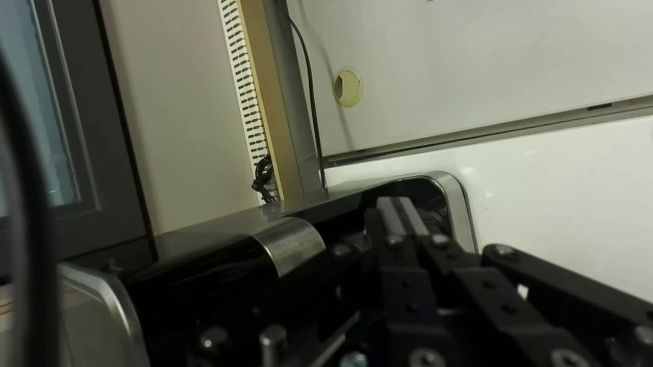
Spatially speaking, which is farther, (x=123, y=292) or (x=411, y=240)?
(x=123, y=292)

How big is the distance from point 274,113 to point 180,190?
8.36 inches

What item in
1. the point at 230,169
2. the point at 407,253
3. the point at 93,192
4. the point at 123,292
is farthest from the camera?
the point at 230,169

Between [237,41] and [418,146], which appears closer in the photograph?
[418,146]

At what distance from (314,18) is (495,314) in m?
0.743

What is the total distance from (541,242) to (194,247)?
0.336 meters

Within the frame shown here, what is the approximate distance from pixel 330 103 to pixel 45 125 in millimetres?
460

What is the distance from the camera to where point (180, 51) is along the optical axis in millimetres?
639

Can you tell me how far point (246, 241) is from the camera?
0.789ft

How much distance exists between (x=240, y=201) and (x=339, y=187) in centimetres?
24.1

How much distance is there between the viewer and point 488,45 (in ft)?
1.706

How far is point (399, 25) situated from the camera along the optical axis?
0.610 meters

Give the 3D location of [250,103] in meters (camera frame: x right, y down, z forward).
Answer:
(-0.137, -0.146, 0.678)

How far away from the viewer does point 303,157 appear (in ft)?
2.540

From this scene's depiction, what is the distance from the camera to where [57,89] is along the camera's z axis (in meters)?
0.510

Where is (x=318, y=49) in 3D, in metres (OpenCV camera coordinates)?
(-0.016, -0.267, 0.740)

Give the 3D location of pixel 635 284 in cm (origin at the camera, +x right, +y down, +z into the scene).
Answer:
(27.1, 8.8, 32.9)

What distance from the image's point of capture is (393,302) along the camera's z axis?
9.2 centimetres

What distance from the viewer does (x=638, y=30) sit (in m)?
0.411

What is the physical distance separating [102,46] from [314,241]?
490mm

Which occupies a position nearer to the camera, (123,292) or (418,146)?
(123,292)

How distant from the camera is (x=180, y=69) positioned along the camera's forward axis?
0.634m

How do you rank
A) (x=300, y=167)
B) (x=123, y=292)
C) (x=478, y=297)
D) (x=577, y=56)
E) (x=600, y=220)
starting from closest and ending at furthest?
(x=478, y=297) → (x=123, y=292) → (x=600, y=220) → (x=577, y=56) → (x=300, y=167)
